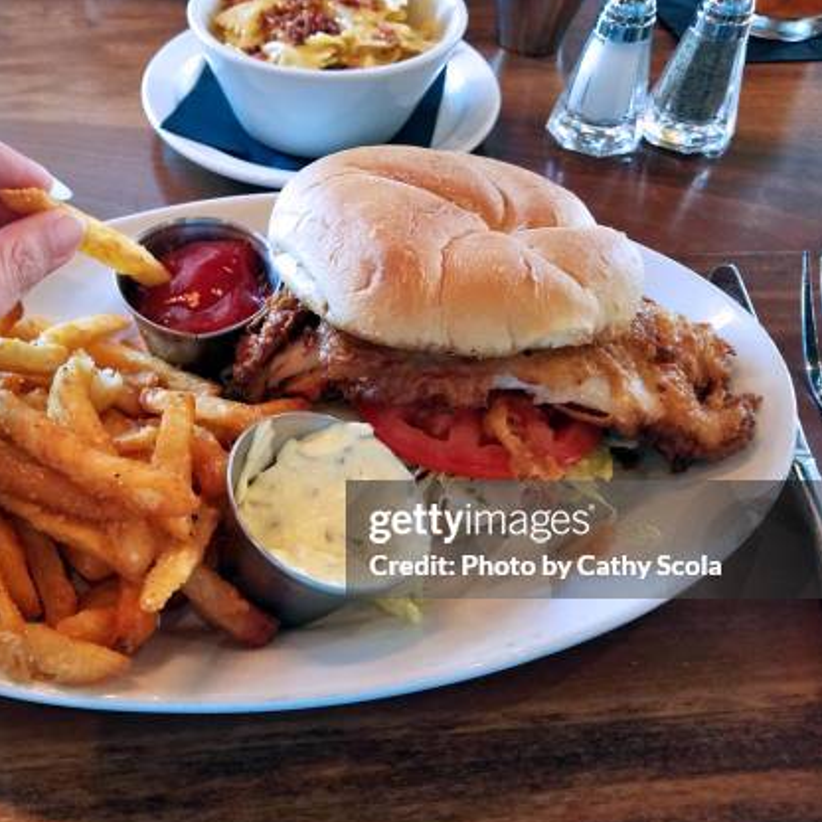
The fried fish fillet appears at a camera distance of 41.1 cm.
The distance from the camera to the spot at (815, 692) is 36.3 cm.
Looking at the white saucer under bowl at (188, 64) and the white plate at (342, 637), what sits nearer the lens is the white plate.
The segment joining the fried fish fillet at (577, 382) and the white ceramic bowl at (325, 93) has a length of 17.7 cm.
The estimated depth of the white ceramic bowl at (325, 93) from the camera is 51.3 cm.
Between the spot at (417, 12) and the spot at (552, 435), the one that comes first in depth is the spot at (552, 435).
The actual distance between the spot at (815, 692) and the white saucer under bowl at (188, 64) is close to 41.0 cm.
